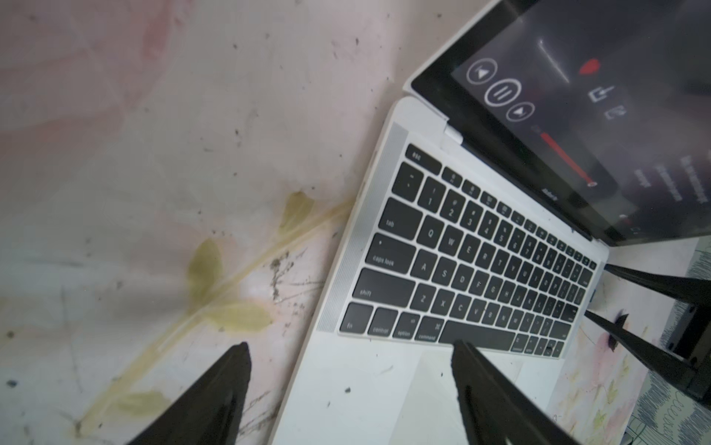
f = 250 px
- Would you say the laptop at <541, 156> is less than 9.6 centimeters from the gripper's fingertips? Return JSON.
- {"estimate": false}
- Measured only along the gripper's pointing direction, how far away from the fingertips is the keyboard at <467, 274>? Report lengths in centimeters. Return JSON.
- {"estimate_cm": 7.2}
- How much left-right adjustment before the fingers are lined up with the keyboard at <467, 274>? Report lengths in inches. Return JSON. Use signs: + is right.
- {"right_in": 3.1}
